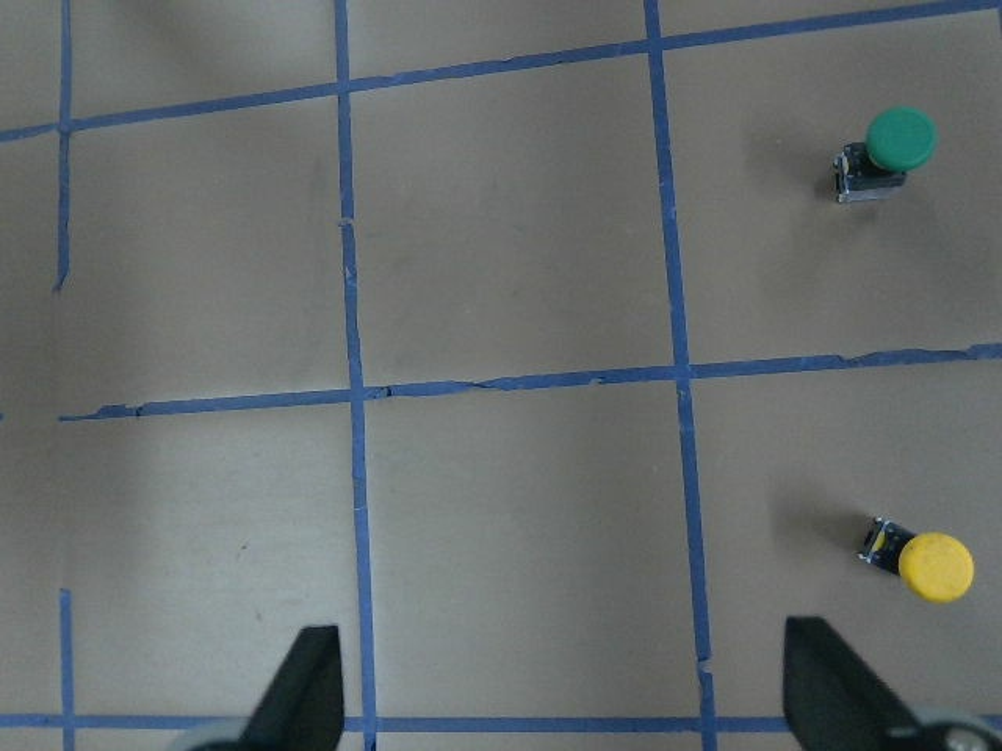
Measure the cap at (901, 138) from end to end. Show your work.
Actual span: about 3.7 cm
Edges: (901, 107), (901, 171)
Span in pixels = 171 - 107 = 64 px
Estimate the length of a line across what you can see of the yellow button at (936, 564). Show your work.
Actual span: about 3.8 cm
Edges: (936, 532), (936, 601)
Span in pixels = 601 - 532 = 69 px
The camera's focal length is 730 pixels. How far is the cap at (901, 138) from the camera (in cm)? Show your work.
Distance = focal length * actual span / span in pixels = 730 * 3.7 / 64 = 42.2 cm
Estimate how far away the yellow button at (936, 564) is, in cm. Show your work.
Distance = focal length * actual span / span in pixels = 730 * 3.8 / 69 = 40.2 cm
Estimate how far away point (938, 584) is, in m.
0.402
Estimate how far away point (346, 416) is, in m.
0.545
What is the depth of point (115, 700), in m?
0.560
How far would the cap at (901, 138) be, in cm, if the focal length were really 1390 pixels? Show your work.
Distance = focal length * actual span / span in pixels = 1390 * 3.7 / 64 = 80.4 cm
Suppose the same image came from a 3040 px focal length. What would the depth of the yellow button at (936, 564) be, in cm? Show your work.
Distance = focal length * actual span / span in pixels = 3040 * 3.8 / 69 = 167.4 cm
